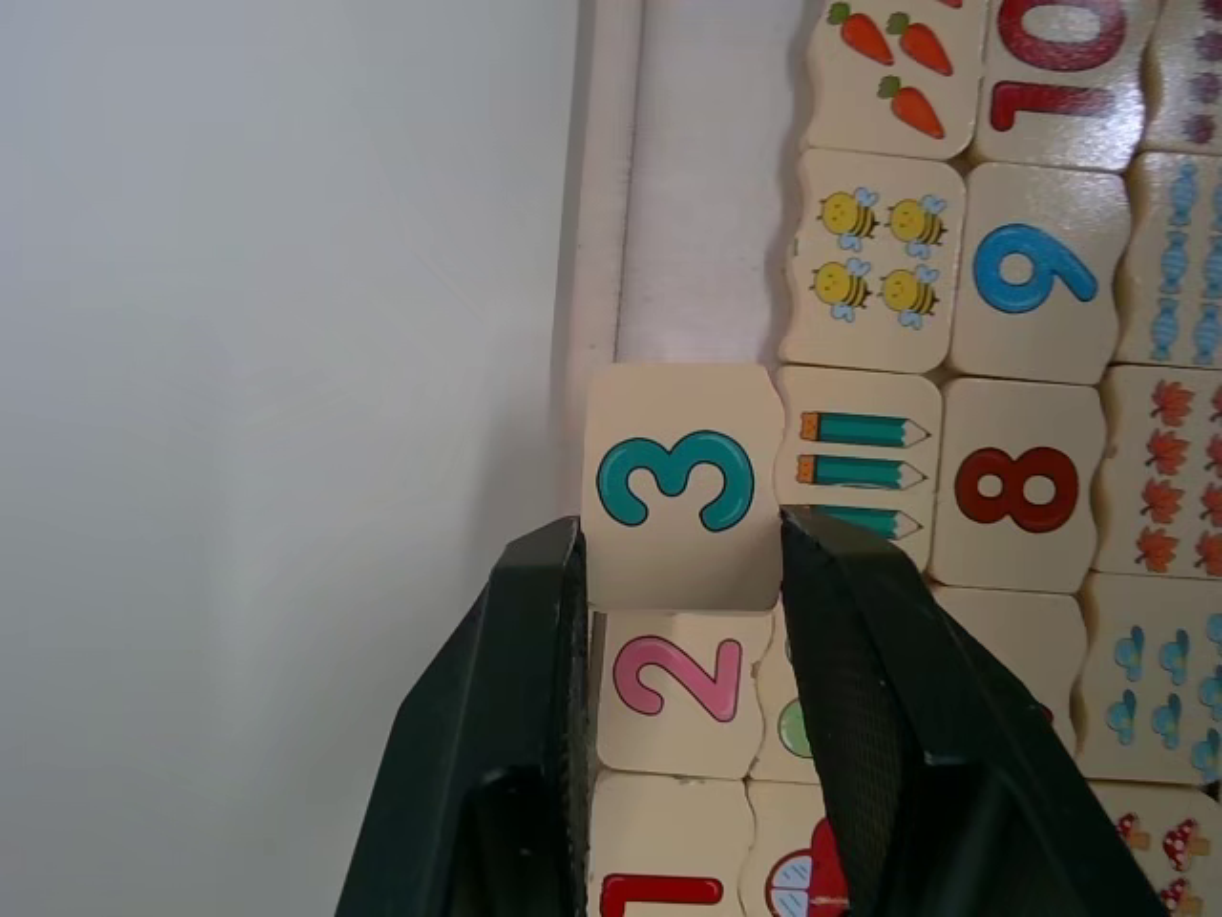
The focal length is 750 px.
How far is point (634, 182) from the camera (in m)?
0.126
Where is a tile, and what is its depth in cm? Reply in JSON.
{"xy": [1020, 440], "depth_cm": 12.6}
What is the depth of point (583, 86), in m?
0.126
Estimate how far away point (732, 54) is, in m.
0.125
